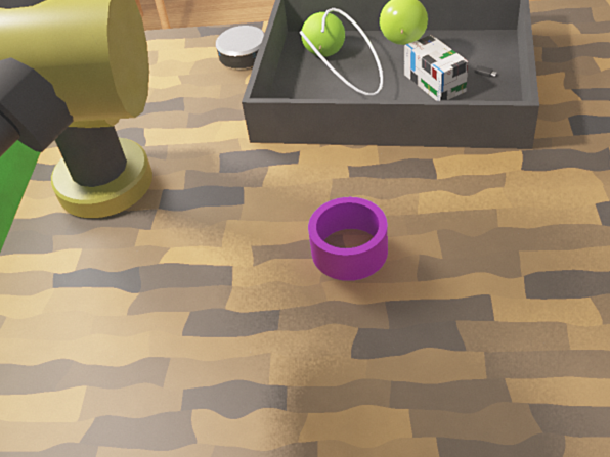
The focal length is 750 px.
1. Camera distance of the can located at (238, 47), in cm? Just the number.
120.8
2. What's the camera's distance to the box located at (436, 67), in cm? Just the number.
107.8
3. Checking: how far is the point at (394, 15) from the box located at (436, 67), in cm? Just the number.
10.3
